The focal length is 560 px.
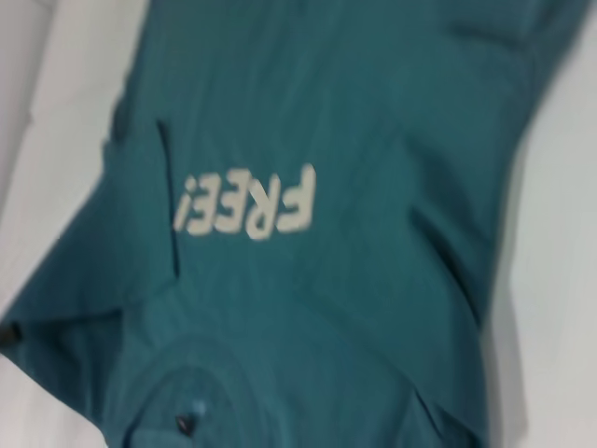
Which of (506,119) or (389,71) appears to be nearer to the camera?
(506,119)

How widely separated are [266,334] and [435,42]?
0.226 meters

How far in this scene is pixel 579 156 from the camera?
281 mm

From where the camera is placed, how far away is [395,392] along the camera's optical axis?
12.42 inches

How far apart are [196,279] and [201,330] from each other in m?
0.046

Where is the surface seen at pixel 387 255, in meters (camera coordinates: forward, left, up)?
(0.342, -0.051, -0.017)

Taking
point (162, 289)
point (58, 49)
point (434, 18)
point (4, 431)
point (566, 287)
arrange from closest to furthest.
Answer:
1. point (566, 287)
2. point (434, 18)
3. point (162, 289)
4. point (4, 431)
5. point (58, 49)

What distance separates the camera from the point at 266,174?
0.447 metres

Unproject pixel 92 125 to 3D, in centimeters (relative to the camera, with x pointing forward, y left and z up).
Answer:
(71.7, 26.6, 12.7)

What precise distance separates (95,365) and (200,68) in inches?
11.98

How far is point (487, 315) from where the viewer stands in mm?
297

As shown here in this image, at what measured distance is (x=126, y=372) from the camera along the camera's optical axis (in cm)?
51.8

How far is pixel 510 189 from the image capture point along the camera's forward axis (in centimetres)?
30.4

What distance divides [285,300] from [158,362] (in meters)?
0.158

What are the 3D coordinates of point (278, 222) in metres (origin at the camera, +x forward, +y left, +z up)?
(0.424, 0.019, 0.003)

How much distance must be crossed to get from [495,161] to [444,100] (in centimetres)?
5.9

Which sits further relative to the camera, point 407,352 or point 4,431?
point 4,431

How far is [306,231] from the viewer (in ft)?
1.312

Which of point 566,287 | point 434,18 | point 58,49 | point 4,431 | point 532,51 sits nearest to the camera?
point 566,287

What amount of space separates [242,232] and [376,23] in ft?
0.612

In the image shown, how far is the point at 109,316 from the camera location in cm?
55.7

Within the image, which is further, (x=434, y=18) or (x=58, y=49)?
(x=58, y=49)

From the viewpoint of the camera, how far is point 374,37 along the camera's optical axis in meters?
0.400
